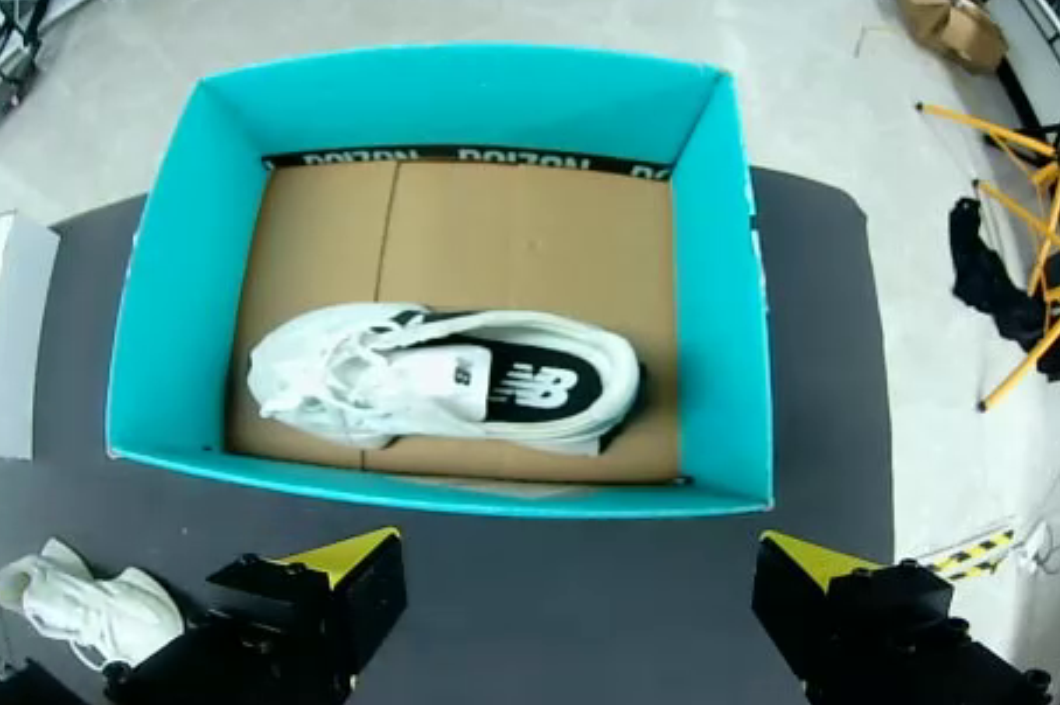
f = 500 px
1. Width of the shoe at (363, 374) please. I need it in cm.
About 7.8 cm across.
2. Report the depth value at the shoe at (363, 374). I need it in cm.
Estimated at 29.6 cm.
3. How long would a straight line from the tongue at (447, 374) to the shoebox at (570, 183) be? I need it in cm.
Looks like 21.9 cm.
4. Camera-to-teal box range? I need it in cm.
Roughly 34.5 cm from the viewpoint.
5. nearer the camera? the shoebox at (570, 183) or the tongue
Closer: the tongue
